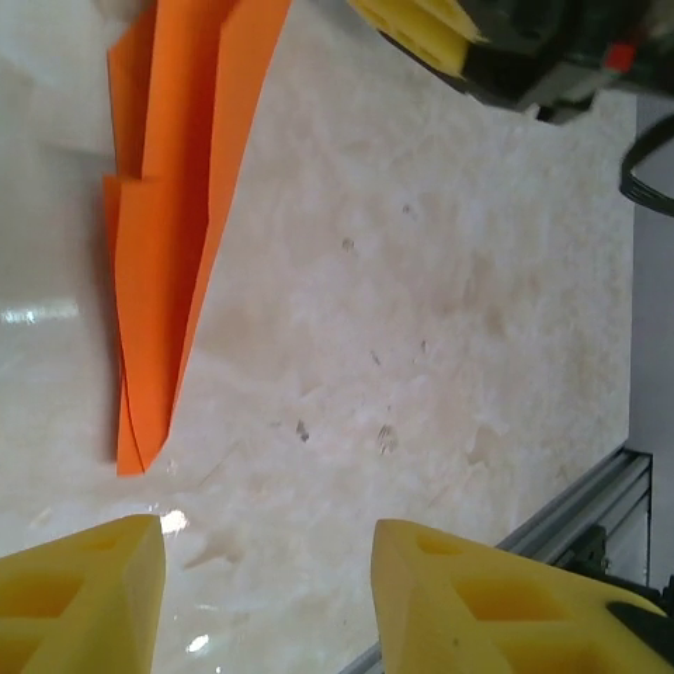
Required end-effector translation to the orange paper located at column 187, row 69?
Left by 2.7 centimeters; up by 7.3 centimeters; forward by 12.8 centimeters
